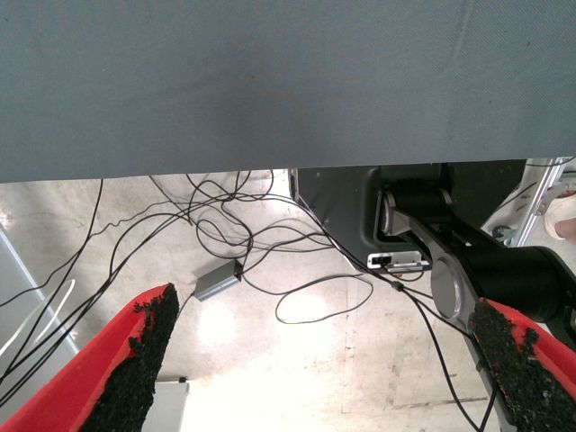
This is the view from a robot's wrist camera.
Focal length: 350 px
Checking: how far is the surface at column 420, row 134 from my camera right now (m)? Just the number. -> 0.244
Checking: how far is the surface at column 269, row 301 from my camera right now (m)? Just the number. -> 1.548
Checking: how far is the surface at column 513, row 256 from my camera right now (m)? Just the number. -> 0.550
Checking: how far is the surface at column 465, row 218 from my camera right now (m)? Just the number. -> 0.955
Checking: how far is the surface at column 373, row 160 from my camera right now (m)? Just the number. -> 0.253
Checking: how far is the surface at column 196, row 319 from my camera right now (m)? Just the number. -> 1.599
